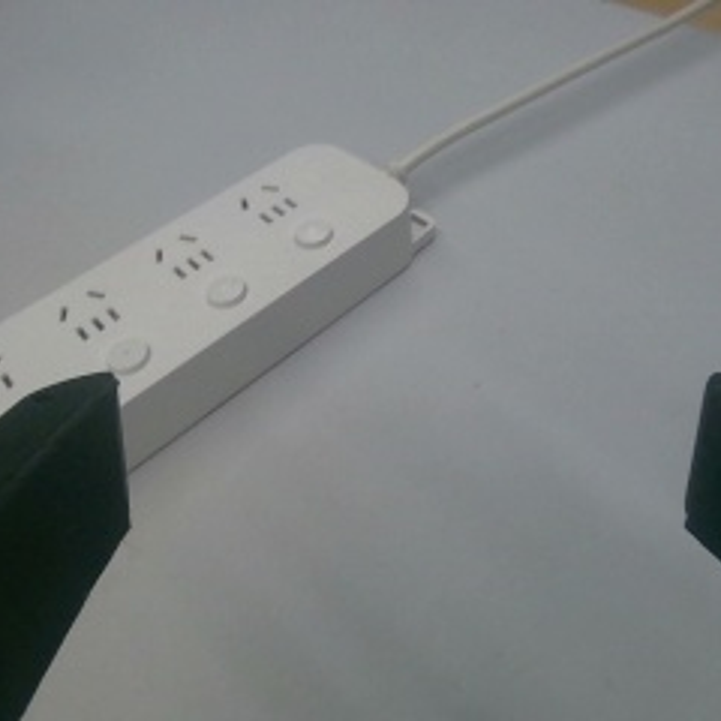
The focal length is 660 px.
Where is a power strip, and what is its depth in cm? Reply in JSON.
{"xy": [202, 304], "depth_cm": 23.8}
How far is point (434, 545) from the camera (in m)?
0.206
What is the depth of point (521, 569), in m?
0.200
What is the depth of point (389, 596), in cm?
19.8
